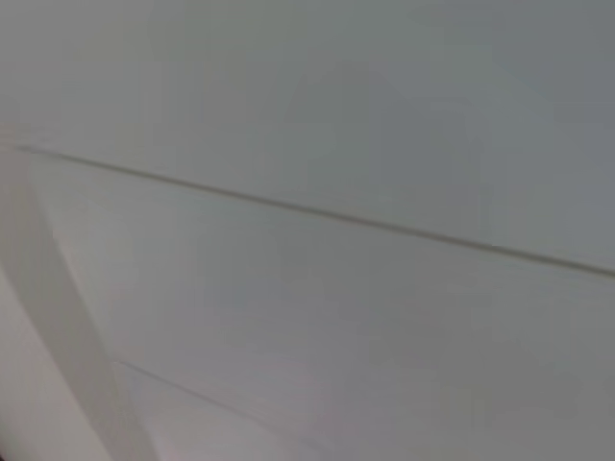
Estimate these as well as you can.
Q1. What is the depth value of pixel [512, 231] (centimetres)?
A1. 35.0 centimetres

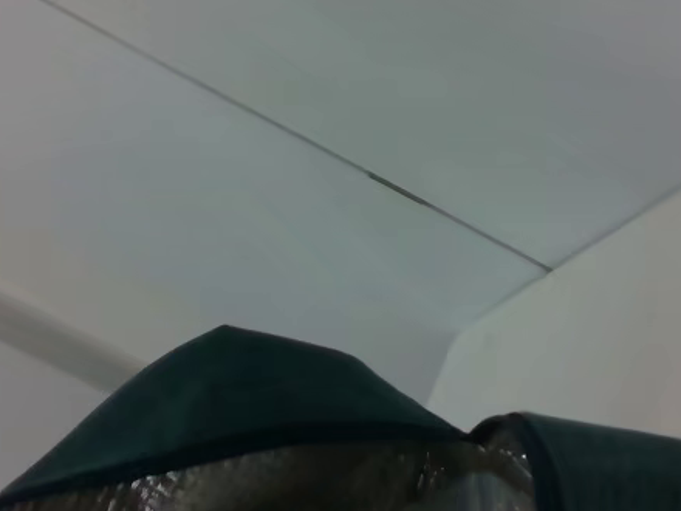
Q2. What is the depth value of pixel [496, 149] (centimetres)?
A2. 51.5 centimetres

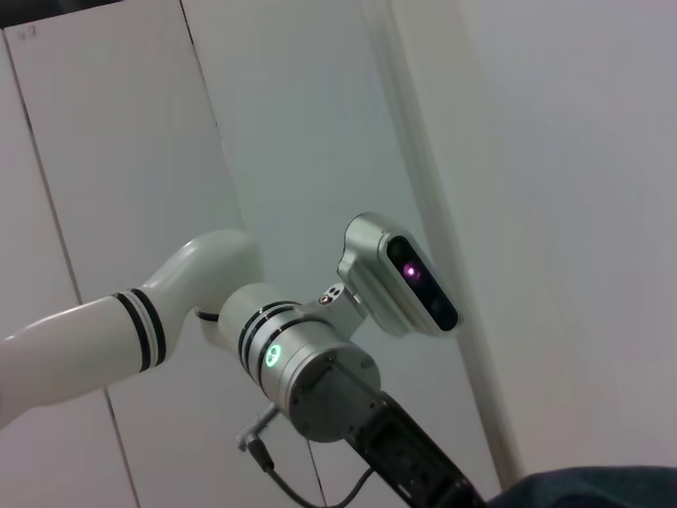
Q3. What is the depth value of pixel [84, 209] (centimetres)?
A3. 119.1 centimetres

